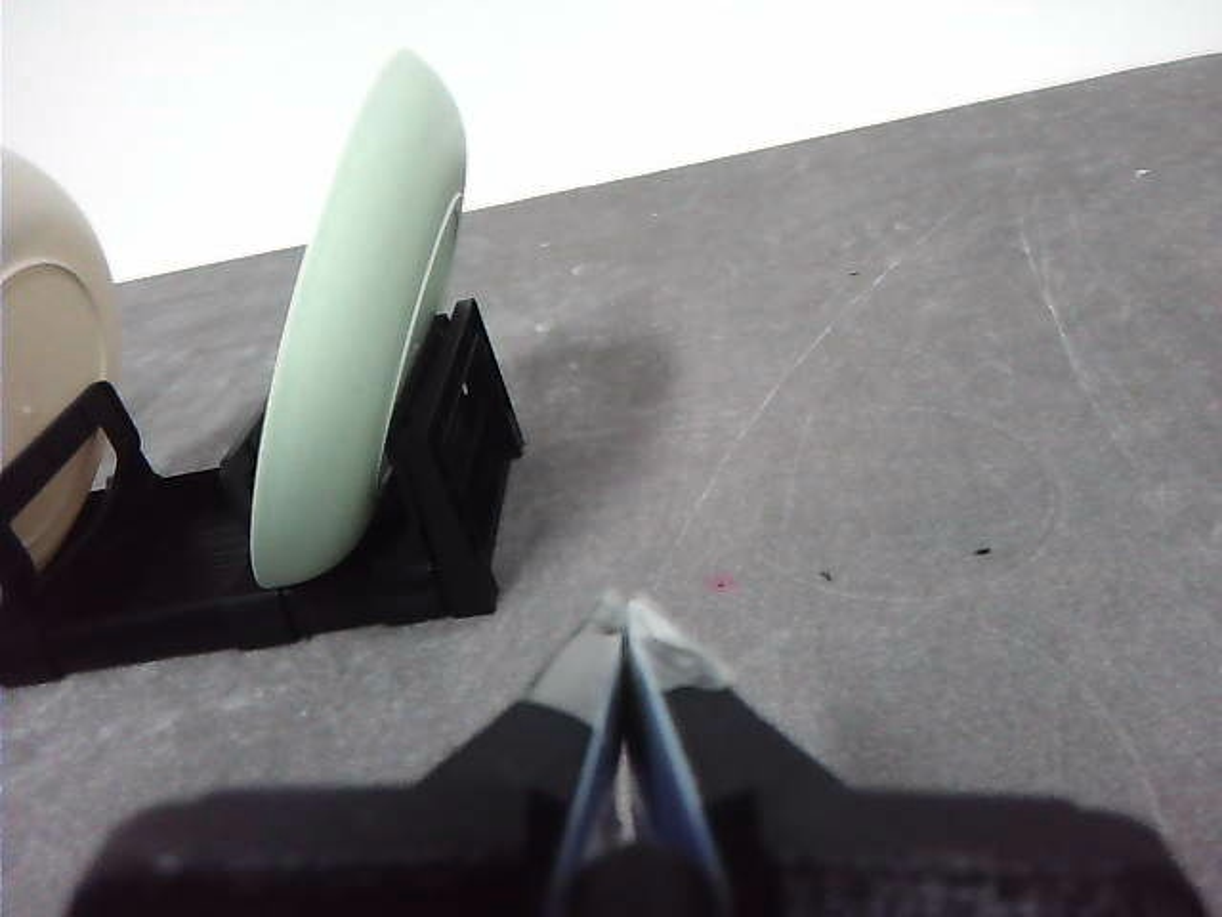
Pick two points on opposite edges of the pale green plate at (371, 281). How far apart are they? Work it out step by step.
Real size ≈ 17.4 cm
Edges: (270, 585), (440, 80)
Size in the image = √((440 − 270)² + (585 − 80)²) = 533 px
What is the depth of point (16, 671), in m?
0.338
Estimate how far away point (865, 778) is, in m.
0.234
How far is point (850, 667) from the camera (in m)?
0.265
